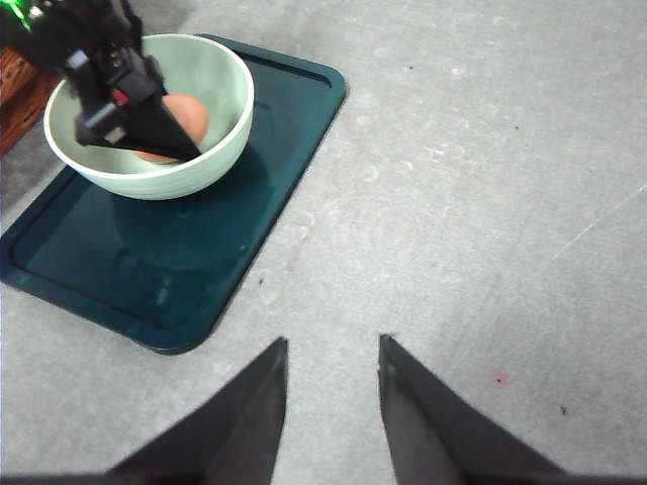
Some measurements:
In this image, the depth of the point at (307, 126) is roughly 14.4 in.
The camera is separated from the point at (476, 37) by 16.8 in.
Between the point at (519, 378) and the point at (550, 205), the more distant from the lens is the point at (550, 205).
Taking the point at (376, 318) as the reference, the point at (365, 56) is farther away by 5.0 in.
